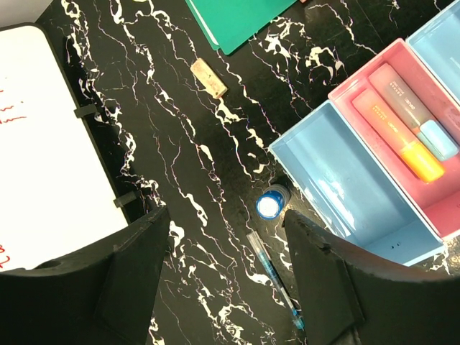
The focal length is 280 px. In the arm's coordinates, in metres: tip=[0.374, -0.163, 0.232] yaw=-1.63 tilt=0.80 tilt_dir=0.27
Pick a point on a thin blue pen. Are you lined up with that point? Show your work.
Thin blue pen: at (256, 242)
Spot straight below the gripper: (283, 171)
Gap right in the image ≈ -0.032 m
Gap up in the image ≈ -0.096 m
Image right, in the arm's axes = (cos(yaw), sin(yaw)) = (cos(-1.63), sin(-1.63)) = (-0.059, -0.998)
Image up, in the arm's axes = (-sin(yaw), cos(yaw)) = (0.998, -0.059)
Move = gap right * image right + gap up * image up = -0.032 * (-0.059, -0.998) + (-0.096) * (0.998, -0.059) = (-0.094, 0.038) m
Goal = tip + move = (0.374, -0.163) + (-0.094, 0.038) = (0.280, -0.125) m
Length of the move = sqrt((-0.094)^2 + 0.038^2) = 0.101 m
Lined up (within 0.02 m)? 0.101 >= 0.02, so no
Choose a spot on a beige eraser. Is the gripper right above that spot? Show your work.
Beige eraser: at (216, 89)
Spot straight below the gripper: (283, 171)
Gap right in the image ≈ -0.088 m
Gap up in the image ≈ 0.103 m
Image right, in the arm's axes = (cos(yaw), sin(yaw)) = (cos(-1.63), sin(-1.63)) = (-0.059, -0.998)
Image up, in the arm's axes = (-sin(yaw), cos(yaw)) = (0.998, -0.059)
Move = gap right * image right + gap up * image up = -0.088 * (-0.059, -0.998) + 0.103 * (0.998, -0.059) = (0.108, 0.082) m
Goal = tip + move = (0.374, -0.163) + (0.108, 0.082) = (0.482, -0.081) m
Length of the move = sqrt(0.108^2 + 0.082^2) = 0.136 m
Lined up (within 0.02 m)? 0.136 >= 0.02, so no
